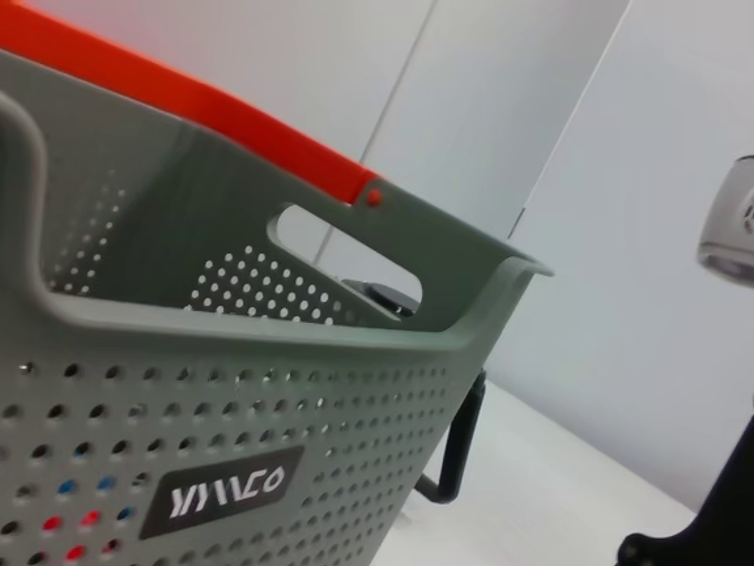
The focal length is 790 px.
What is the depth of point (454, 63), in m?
0.684
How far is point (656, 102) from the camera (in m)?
0.903
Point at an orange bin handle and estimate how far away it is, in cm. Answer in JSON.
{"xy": [33, 35], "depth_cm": 37.8}
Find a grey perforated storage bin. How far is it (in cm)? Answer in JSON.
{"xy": [211, 469], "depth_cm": 22.5}
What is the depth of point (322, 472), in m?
0.279
